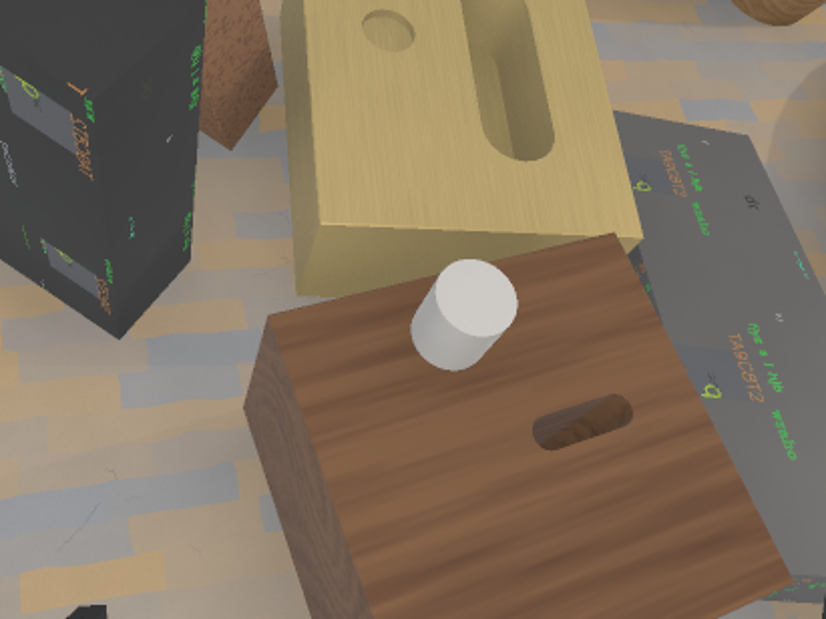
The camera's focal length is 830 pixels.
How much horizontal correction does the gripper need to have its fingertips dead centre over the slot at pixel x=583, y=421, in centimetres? 9 cm.
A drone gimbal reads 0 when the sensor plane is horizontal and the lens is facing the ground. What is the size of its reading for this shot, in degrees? 30°.
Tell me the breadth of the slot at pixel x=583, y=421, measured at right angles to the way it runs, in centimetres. 1 cm.
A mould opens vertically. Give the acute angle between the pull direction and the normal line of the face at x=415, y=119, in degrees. 0°.
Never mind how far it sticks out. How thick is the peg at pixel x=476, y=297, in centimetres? 2 cm.
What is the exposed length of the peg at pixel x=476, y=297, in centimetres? 2 cm.
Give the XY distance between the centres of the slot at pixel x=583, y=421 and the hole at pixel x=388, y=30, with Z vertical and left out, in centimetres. 15 cm.
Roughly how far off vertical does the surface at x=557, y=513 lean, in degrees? 90°.
